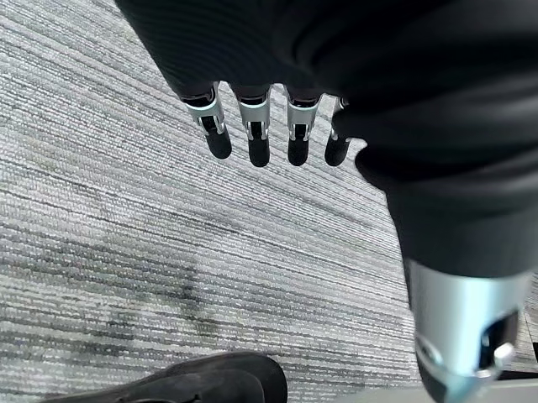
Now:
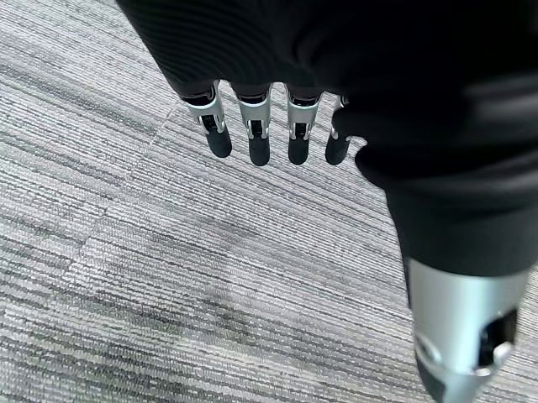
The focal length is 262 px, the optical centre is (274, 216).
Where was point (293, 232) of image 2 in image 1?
[140, 149]
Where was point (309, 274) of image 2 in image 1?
[158, 197]
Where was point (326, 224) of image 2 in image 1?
[190, 145]
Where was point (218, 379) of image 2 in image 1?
out of view
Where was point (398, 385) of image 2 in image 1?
[258, 309]
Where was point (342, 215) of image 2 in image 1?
hidden
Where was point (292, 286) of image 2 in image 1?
[129, 208]
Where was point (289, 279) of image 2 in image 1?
[126, 200]
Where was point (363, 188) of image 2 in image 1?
hidden
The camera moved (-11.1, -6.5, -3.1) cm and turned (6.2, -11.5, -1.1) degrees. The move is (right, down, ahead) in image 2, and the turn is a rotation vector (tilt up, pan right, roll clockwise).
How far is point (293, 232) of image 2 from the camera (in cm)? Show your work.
In image 1: (140, 149)
Lens distortion: small
Corrected for the turn = (140, 149) rotated by (-6.2, 11.5, 1.1) degrees = (204, 181)
Shift in x = 204 - 293 = -89 px
Pixels from centre = 204 - 274 = -70 px
Depth = (focal length * move right - pixels from centre * move ahead) / shift = (262 * (-11.1) - (-70) * (-3.1)) / (-89) = (-2908.2 - 217) / (-89) = -3125.2 / (-89) = 35.1 cm
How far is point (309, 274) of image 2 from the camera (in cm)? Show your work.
In image 1: (158, 197)
Lens distortion: small
Corrected for the turn = (158, 197) rotated by (-6.2, 11.5, 1.1) degrees = (217, 224)
Shift in x = 217 - 309 = -92 px
Pixels from centre = 217 - 274 = -57 px
Depth = (focal length * move right - pixels from centre * move ahead) / shift = (262 * (-11.1) - (-57) * (-3.1)) / (-92) = (-2908.2 - 176.7) / (-92) = -3084.9 / (-92) = 33.5 cm
